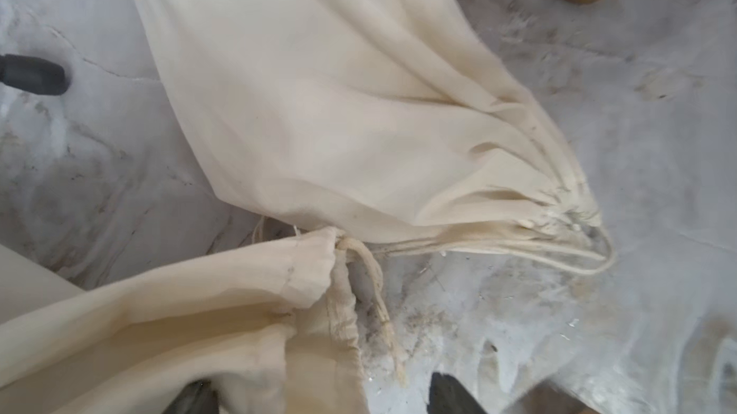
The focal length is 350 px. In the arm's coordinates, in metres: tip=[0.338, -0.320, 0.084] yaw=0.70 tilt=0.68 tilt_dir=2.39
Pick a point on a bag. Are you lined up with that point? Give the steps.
Bag: pixel (355, 119)
Going straight down, the gripper lands at: (339, 344)
Offset right in the image ~ 0.011 m
Offset up in the image ~ 0.075 m
Image right, in the arm's axes = (cos(yaw), sin(yaw)) = (cos(0.70), sin(0.70)) = (0.765, 0.644)
Image up, in the arm's axes = (-sin(yaw), cos(yaw)) = (-0.644, 0.765)
Move = offset right * image right + offset up * image up = 0.011 * (0.765, 0.644) + 0.075 * (-0.644, 0.765) = (-0.040, 0.064) m
New position = tip + move = (0.338, -0.320) + (-0.040, 0.064) = (0.298, -0.256) m
Length of the move = sqrt((-0.040)**2 + 0.064**2) = 0.075 m
Lined up (within 0.02 m)? 0.075 >= 0.02, so no
